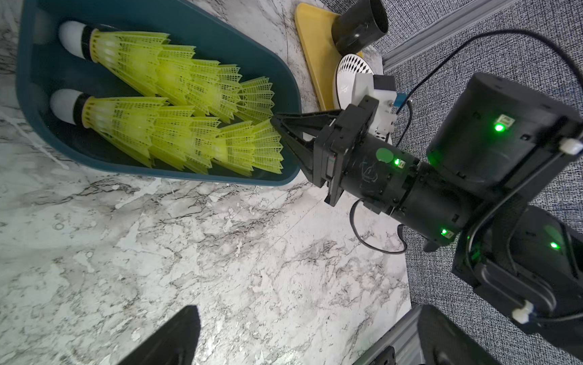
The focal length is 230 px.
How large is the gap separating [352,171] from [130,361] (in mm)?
164

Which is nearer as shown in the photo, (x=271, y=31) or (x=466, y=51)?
(x=271, y=31)

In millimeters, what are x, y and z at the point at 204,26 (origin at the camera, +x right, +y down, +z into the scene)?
(-91, -154, 249)

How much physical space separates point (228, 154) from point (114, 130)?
0.10m

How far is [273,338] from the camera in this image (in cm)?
30.9

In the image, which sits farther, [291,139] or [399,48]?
[399,48]

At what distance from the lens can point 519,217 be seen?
0.436 feet

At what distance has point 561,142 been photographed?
0.360 feet

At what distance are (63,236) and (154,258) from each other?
70 mm

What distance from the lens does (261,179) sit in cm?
26.4

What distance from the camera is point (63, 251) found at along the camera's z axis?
197 mm

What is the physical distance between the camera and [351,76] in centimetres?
50.9

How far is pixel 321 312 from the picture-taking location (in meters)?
0.37

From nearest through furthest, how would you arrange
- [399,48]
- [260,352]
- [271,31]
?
[260,352], [271,31], [399,48]

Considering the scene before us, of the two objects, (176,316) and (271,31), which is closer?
(176,316)

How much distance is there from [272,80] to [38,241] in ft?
0.92

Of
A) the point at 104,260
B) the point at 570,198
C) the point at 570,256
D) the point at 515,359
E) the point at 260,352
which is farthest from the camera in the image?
the point at 515,359

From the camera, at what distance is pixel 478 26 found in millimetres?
565

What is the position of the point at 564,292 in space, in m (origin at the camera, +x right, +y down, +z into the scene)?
(0.163, 0.062, 0.124)

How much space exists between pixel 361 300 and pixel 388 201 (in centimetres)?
34.9

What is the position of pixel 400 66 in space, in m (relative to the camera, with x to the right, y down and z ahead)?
(0.348, -0.343, 0.707)

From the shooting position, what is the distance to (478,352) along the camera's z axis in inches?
2.49

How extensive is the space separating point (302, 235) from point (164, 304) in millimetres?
203
